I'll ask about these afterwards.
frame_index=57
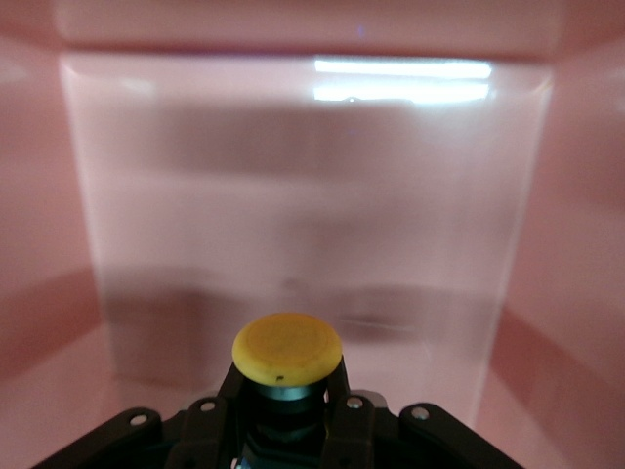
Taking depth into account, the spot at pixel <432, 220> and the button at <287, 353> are 9.8 cm apart.
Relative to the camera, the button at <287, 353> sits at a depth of 13.3 cm.
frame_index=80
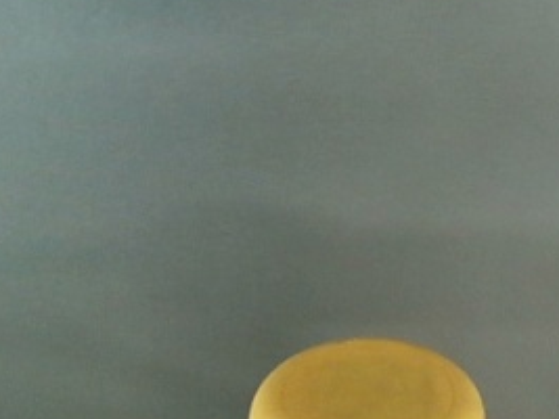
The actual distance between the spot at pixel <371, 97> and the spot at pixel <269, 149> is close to 3.7 cm.
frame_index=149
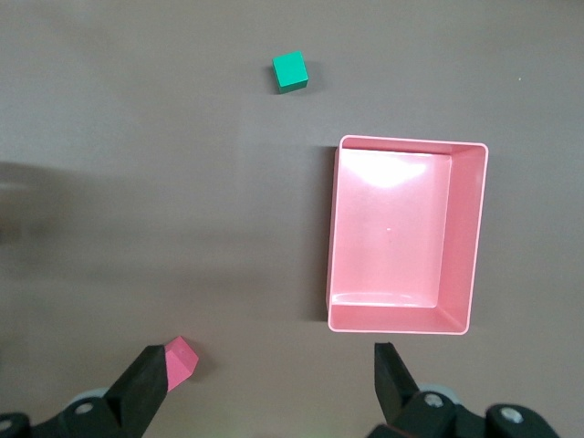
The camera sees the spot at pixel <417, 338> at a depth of 69.9 cm.
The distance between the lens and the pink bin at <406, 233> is 67.5 cm.
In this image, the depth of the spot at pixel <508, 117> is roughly 65.3 cm.
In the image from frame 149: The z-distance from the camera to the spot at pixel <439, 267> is 68.6 cm.
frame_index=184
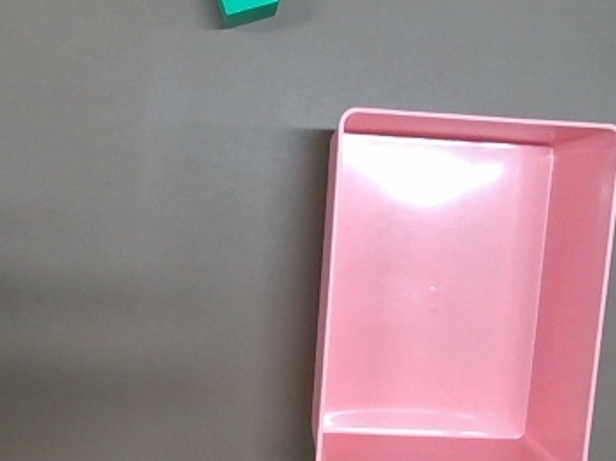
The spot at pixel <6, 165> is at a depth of 62.4 cm.
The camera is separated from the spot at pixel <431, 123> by 61.2 cm.
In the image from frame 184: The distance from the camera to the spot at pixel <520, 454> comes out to 67.3 cm.
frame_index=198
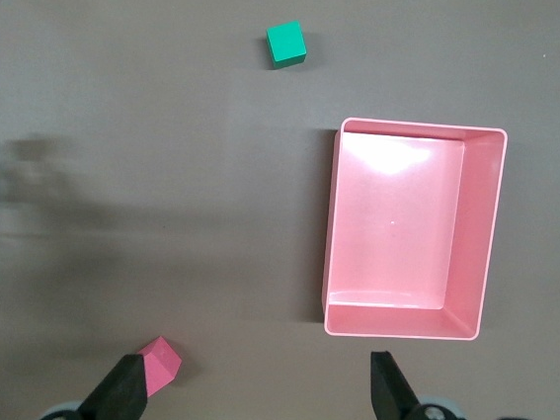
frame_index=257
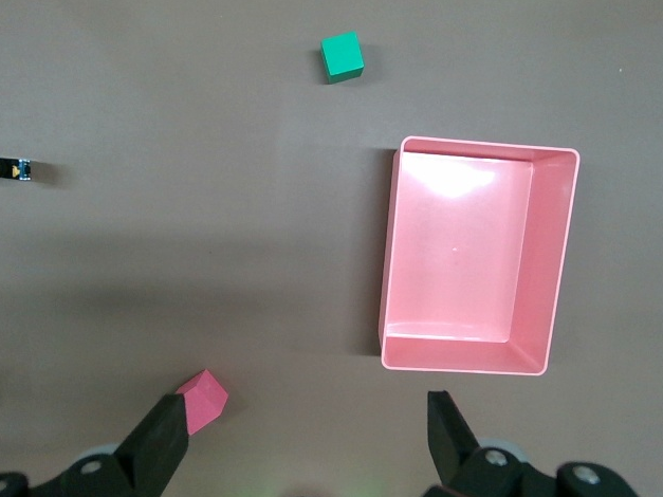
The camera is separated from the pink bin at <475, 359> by 62.8 cm.
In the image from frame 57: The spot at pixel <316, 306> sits 20.8 cm from the camera.
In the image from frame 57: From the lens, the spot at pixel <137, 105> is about 18.2 cm away.
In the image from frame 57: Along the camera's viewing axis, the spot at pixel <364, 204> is 18.6 cm out.
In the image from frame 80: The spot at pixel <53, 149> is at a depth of 27.7 cm.
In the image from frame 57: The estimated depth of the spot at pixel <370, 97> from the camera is 16.9 cm.
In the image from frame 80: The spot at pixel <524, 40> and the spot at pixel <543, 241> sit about 6.0 cm from each other.
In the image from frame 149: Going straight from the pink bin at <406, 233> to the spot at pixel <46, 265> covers 68.3 cm.
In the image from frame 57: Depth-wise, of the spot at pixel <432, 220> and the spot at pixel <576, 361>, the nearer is the spot at pixel <576, 361>.
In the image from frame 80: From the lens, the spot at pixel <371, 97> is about 23.5 cm away.
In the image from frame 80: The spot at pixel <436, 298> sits 25.1 cm from the camera.
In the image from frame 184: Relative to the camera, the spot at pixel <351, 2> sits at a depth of 65.3 cm.
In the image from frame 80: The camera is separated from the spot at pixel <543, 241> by 23.3 cm.
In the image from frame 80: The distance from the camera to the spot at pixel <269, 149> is 25.1 cm.
